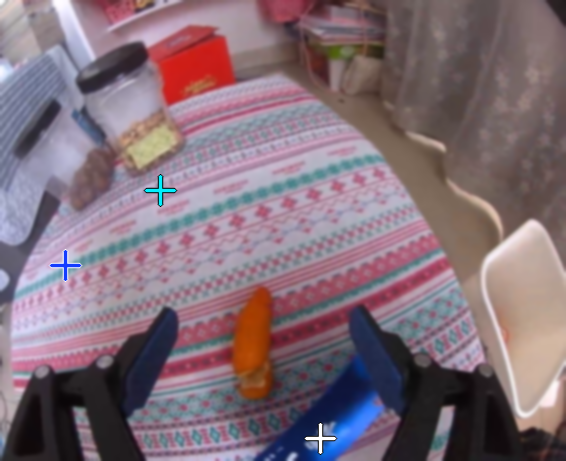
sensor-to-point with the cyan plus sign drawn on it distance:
27.4cm
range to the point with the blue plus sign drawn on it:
23.4cm
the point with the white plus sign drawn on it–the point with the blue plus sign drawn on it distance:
34.9cm
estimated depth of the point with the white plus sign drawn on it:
10.8cm
